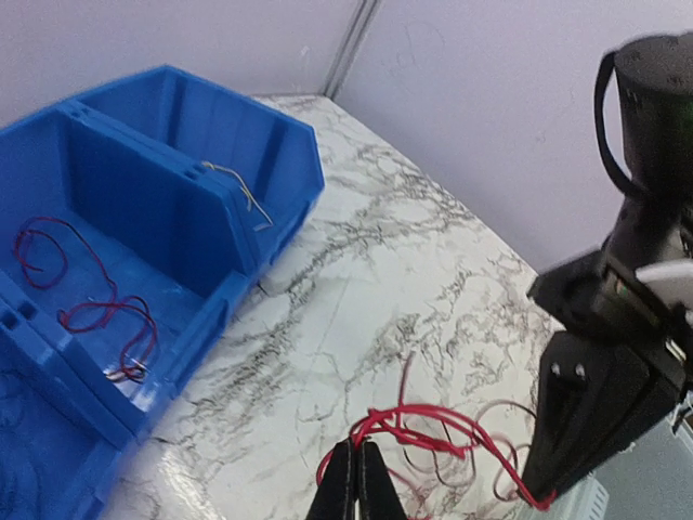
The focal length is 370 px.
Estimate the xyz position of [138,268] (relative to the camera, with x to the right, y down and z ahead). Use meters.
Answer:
(-0.191, 0.001, 0.286)

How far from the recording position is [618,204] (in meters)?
0.496

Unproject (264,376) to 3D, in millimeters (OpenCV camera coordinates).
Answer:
(-70, 87, 276)

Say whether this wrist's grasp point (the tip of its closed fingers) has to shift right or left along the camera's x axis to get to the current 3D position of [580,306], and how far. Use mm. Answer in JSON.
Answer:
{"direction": "right", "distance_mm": 89}

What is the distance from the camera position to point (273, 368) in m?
0.284

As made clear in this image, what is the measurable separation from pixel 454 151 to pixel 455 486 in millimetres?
582

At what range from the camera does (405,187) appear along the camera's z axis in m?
0.583

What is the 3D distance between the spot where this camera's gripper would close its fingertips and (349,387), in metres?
0.212

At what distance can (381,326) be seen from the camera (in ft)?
1.182

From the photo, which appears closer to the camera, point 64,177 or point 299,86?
point 64,177

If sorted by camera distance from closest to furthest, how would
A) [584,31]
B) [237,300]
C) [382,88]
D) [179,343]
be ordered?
[179,343] → [237,300] → [584,31] → [382,88]

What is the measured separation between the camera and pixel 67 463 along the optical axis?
16.2 cm

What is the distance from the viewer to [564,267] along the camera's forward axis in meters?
0.148

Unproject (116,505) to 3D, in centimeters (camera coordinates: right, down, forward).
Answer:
(-15.1, 15.1, 16.5)

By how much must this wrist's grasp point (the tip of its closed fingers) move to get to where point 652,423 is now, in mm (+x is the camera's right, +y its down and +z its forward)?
(127, 13, 17)

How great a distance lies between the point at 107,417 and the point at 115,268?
0.177m

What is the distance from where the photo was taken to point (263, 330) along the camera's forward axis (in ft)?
0.996

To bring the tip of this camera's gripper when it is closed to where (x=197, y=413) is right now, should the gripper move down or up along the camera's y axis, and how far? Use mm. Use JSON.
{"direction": "down", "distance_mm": 52}

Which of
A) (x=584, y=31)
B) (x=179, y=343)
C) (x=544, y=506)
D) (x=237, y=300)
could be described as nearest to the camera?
(x=544, y=506)

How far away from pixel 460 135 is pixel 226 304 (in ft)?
1.856

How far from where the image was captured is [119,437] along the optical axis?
0.147 meters

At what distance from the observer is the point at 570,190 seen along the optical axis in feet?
1.791

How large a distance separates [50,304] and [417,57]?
714 millimetres

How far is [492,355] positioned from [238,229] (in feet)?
1.016

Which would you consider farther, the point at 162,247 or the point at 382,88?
the point at 382,88

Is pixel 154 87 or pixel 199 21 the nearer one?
pixel 154 87

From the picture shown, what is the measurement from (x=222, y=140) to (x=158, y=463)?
326 mm
